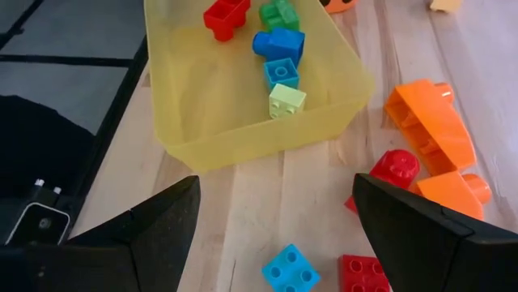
left or right for the small blue brick at 289,271
Right
Approach-axis distance from fingertips to the small blue brick at 289,271, please. (Unit: centimetres) A rough figure will do. Write numbers in words.
Five centimetres
In the end effector frame, what up/down move lines me up with the small blue brick at 289,271? (Unit: centimetres) A rough figure will do. Write numbers in words.
Down ten centimetres
